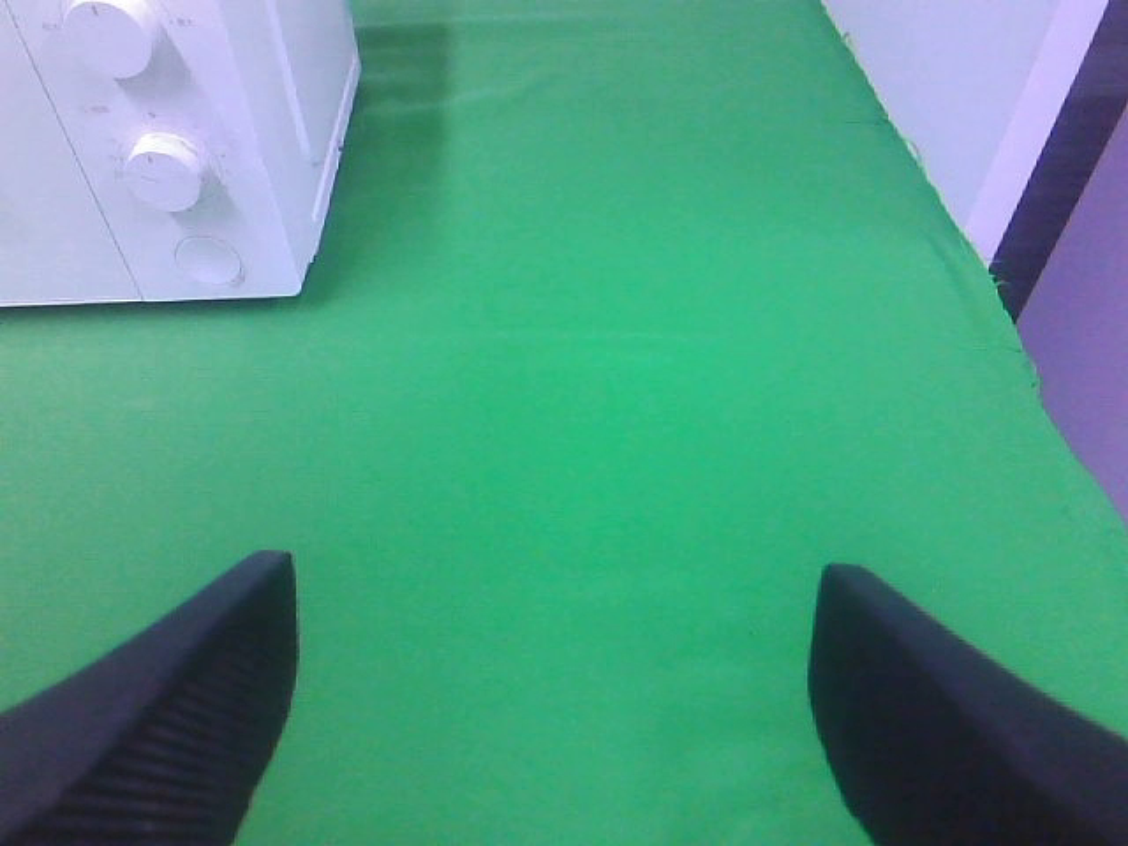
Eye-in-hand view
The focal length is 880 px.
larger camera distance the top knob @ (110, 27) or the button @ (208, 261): button
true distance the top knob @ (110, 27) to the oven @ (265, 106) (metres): 0.088
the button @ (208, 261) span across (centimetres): 3.5
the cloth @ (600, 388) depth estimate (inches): 19.0
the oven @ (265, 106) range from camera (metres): 0.467
